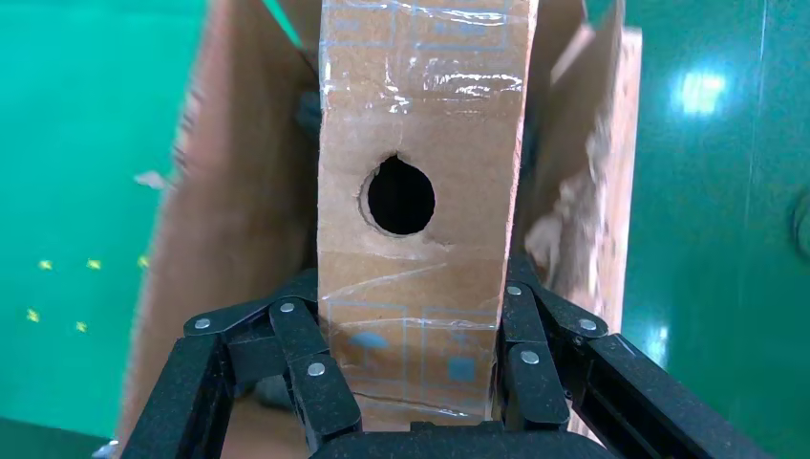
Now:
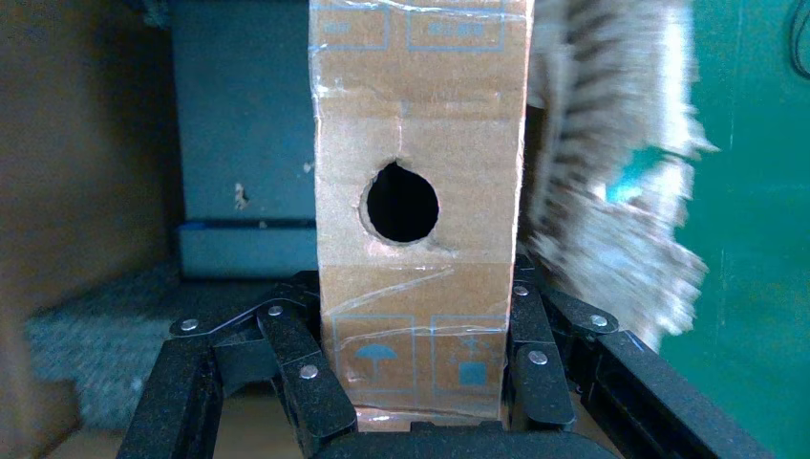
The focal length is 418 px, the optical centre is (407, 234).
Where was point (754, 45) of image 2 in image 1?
[703, 248]
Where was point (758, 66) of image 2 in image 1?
[706, 261]
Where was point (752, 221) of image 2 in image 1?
[699, 359]
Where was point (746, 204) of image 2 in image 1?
[695, 346]
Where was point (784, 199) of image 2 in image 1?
[721, 349]
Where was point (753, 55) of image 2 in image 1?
[702, 254]
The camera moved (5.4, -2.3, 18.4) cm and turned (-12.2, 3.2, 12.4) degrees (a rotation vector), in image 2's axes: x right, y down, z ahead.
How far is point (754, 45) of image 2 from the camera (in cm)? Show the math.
Match in image 1: (703, 248)
Lens distortion: small
With the camera's turn undone = (703, 248) rotated by (12.2, -3.2, -12.4) degrees = (665, 98)
Shift in x = 665 - 754 = -89 px
Pixels from centre = 665 - 407 = 258 px
Depth = (focal length · move right - pixels from centre · move ahead) / shift = (418 · 5.4 - 258 · 18.4) / (-89) = (2257.2 - 4747.2) / (-89) = -2490 / (-89) = 28.0 cm
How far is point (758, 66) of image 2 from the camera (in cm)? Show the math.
Match in image 1: (706, 261)
Lens distortion: small
With the camera's turn undone = (706, 261) rotated by (12.2, -3.2, -12.4) degrees = (668, 111)
Shift in x = 668 - 758 = -90 px
Pixels from centre = 668 - 407 = 261 px
Depth = (focal length · move right - pixels from centre · move ahead) / shift = (418 · 5.4 - 261 · 18.4) / (-90) = (2257.2 - 4802.4) / (-90) = -2545.2 / (-90) = 28.3 cm
